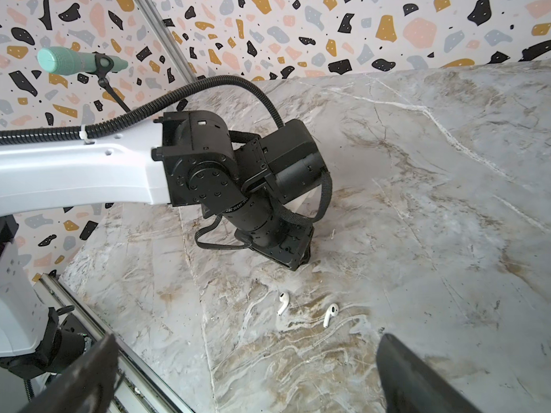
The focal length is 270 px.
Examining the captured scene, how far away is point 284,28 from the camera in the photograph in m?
0.657

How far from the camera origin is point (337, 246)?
0.439m

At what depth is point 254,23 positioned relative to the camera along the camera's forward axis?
2.218ft

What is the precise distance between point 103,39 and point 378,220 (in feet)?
2.695

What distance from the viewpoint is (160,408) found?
0.397 m

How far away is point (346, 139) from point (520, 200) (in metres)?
0.269

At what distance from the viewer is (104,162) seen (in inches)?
7.70

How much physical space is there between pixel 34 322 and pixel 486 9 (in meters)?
0.850

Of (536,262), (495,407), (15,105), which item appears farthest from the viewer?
(15,105)

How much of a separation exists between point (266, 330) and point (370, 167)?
12.45 inches

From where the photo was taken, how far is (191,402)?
388 mm

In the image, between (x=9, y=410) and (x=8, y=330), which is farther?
(x=9, y=410)

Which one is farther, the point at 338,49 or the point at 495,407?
the point at 338,49

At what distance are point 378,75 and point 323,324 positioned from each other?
516 millimetres

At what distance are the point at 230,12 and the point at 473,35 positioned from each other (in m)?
0.537

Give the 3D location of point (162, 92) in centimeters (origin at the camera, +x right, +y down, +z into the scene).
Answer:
(-38.7, -36.3, 85.9)

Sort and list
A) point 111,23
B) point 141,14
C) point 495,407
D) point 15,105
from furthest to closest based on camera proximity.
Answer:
point 141,14 > point 111,23 > point 15,105 > point 495,407

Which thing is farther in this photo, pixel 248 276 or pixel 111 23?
pixel 111 23

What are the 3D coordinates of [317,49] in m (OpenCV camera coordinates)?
(0.100, -0.368, 0.668)

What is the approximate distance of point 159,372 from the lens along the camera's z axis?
16.75 inches

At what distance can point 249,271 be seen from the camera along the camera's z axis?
0.467 metres

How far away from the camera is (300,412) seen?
1.128ft

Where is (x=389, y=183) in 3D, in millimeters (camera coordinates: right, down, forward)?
(189, -36, 469)
